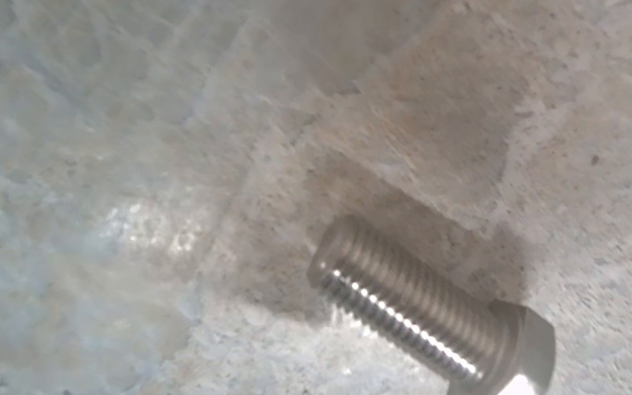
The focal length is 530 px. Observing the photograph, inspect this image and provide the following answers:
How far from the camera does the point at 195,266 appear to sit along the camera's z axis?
0.11 meters

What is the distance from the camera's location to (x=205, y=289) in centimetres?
11.6

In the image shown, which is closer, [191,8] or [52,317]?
[191,8]

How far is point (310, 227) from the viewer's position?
0.11 m

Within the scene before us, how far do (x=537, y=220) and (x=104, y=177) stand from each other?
8.4cm

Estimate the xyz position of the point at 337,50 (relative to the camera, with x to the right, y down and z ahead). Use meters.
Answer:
(0.004, -0.025, 0.096)

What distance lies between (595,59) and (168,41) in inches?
3.07

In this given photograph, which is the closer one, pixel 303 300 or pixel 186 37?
pixel 186 37

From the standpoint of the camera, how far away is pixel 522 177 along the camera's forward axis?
103 mm

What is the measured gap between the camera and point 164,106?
0.10 metres

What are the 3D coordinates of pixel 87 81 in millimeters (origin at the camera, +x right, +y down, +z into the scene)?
(-36, -19, 101)

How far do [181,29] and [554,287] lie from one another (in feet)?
0.30

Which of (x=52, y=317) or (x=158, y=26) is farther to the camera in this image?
(x=52, y=317)

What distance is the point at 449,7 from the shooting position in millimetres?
91

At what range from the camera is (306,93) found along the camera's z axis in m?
0.10

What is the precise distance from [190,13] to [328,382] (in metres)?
0.08

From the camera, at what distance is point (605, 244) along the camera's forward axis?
108mm

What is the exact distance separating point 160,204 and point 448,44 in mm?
60

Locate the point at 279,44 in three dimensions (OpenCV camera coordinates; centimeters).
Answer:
(-0.6, -2.5, 9.6)

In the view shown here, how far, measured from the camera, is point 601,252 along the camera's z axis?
109 millimetres
